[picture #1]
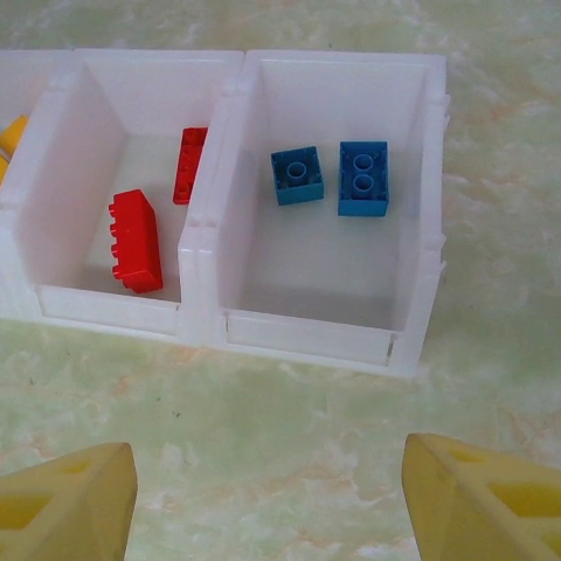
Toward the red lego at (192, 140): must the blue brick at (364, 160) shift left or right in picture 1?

left

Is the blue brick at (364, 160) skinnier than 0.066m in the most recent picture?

yes

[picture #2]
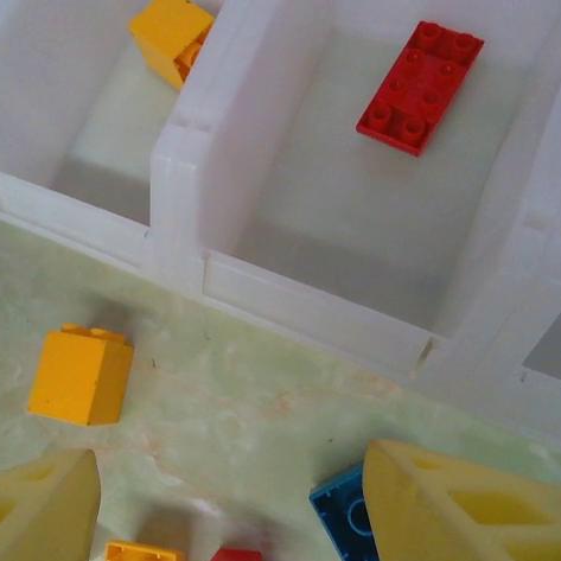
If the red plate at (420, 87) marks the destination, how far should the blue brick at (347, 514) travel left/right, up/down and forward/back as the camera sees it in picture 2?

right by 0.043m, up by 0.181m, forward by 0.034m

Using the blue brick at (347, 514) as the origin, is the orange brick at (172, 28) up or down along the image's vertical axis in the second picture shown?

up

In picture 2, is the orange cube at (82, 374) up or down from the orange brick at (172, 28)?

down

